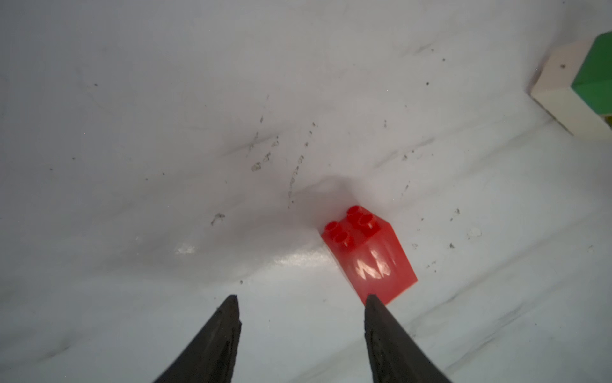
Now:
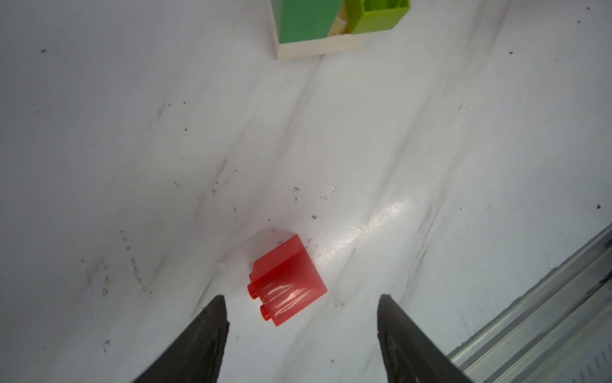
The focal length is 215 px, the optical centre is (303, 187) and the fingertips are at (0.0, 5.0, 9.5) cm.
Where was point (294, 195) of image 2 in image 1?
[452, 215]
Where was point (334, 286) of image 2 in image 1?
[421, 315]
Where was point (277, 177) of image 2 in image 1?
[453, 188]
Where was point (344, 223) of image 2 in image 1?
[465, 269]
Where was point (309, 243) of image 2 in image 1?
[432, 264]
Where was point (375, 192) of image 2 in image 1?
[499, 264]
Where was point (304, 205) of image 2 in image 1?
[452, 229]
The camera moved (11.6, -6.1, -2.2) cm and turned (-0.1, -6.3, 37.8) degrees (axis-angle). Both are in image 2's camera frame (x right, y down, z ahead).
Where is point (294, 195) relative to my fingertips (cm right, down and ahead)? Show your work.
In image 1: (452, 215)
Lens distortion: small
Without the rotation = (452, 215) rotated by (0.1, 6.3, -37.8) degrees = (473, 103)
Disparity in x = 473 − 294 = 179 px
Pixels from centre = 473 − 303 = 170 px
Depth = (focal length × move right − pixels from centre × move ahead) ÷ disparity = (215 × 11.6 − 170 × (-2.2)) ÷ 179 = (2494 − (-374)) ÷ 179 = 2868 ÷ 179 = 16.0 cm
Right of the camera = (x − centre x) × depth ÷ focal length = (294 − 303) × 16.0 ÷ 215 = -0.7 cm
Down from the camera = (y − centre y) × depth ÷ focal length = (195 − 187) × 16.0 ÷ 215 = 0.6 cm
From the fingertips = (right, down, depth) − fingertips = (-0.7, 0.6, 16.0) − (0.0, 5.0, 9.5) = (-0.7, -4.4, 6.5) cm
Is that point where the fingertips would close? no
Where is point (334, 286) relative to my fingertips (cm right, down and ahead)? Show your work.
In image 1: (421, 315)
Lens distortion: small
Without the rotation = (421, 315) rotated by (0.1, 6.3, -37.8) degrees = (513, 210)
Disparity in x = 513 − 334 = 179 px
Pixels from centre = 513 − 303 = 210 px
Depth = (focal length × move right − pixels from centre × move ahead) ÷ disparity = (215 × 11.6 − 210 × (-2.2)) ÷ 179 = (2494 − (-462)) ÷ 179 = 2956 ÷ 179 = 16.5 cm
Right of the camera ≈ 2.4 cm
Down from the camera ≈ 7.1 cm
From the fingertips = (right, down, depth) − fingertips = (2.4, 7.1, 16.5) − (0.0, 5.0, 9.5) = (2.4, 2.1, 7.0) cm
Is that point where the fingertips would close? no
